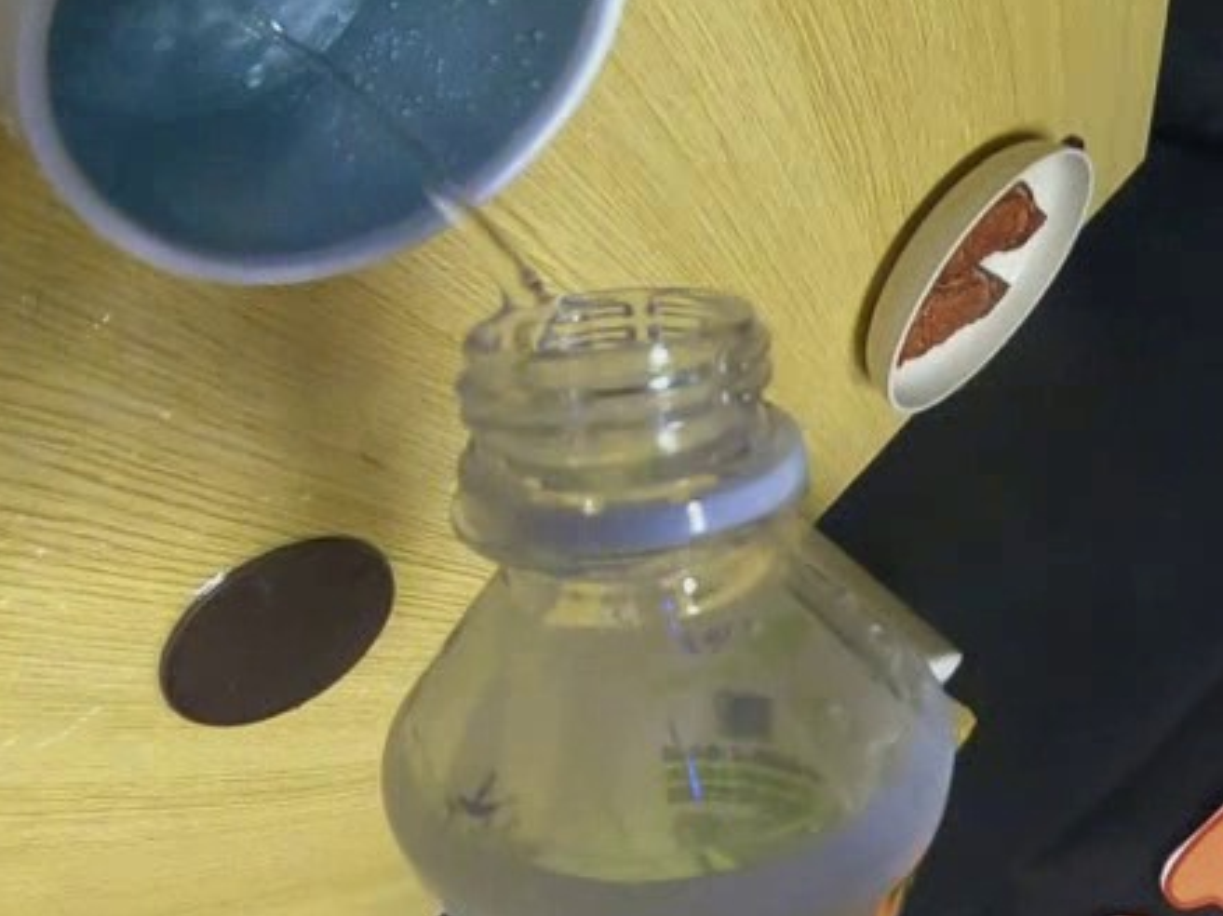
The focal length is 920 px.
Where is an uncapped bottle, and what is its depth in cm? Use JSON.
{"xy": [674, 763], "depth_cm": 8.0}
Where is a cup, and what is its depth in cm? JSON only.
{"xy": [294, 12], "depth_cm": 13.7}
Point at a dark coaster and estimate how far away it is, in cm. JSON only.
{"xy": [277, 629], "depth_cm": 35.4}
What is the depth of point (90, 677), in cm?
28.8
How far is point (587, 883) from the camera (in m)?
0.079
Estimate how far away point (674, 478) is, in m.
0.075
